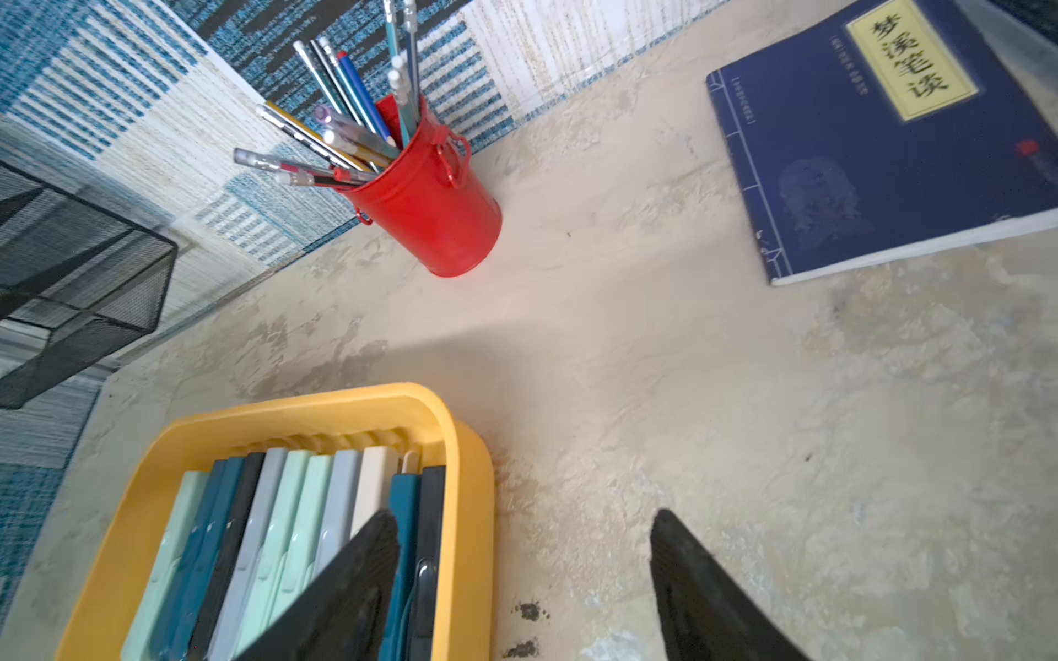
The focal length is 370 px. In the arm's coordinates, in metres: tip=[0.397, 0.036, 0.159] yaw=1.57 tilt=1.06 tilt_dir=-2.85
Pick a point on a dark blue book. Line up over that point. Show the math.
Dark blue book: at (859, 172)
Spot straight below the gripper: (639, 550)
Offset right in the image: about 0.158 m
Offset up in the image: about 0.182 m
Image right, in the arm's axes = (cos(yaw), sin(yaw)) = (cos(1.57), sin(1.57)) = (0.001, 1.000)
Image up, in the arm's axes = (-sin(yaw), cos(yaw)) = (-1.000, 0.001)
Move = offset right * image right + offset up * image up = 0.158 * (0.001, 1.000) + 0.182 * (-1.000, 0.001) = (-0.182, 0.158) m
Target = tip + move = (0.397, 0.036) + (-0.182, 0.158) = (0.215, 0.194) m
Distance to move = sqrt((-0.182)^2 + 0.158^2) = 0.241 m
Lined up already (within 0.02 m)? 0.241 >= 0.02, so no
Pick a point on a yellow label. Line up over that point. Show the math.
Yellow label: at (910, 57)
Spot straight below the gripper: (639, 550)
Offset right in the image: about 0.204 m
Offset up in the image: about 0.245 m
Image right, in the arm's axes = (cos(yaw), sin(yaw)) = (cos(1.57), sin(1.57)) = (0.001, 1.000)
Image up, in the arm's axes = (-sin(yaw), cos(yaw)) = (-1.000, 0.001)
Move = offset right * image right + offset up * image up = 0.204 * (0.001, 1.000) + 0.245 * (-1.000, 0.001) = (-0.245, 0.204) m
Target = tip + move = (0.397, 0.036) + (-0.245, 0.204) = (0.152, 0.240) m
Distance to move = sqrt((-0.245)^2 + 0.204^2) = 0.319 m
Lined up already (within 0.02 m)? 0.319 >= 0.02, so no
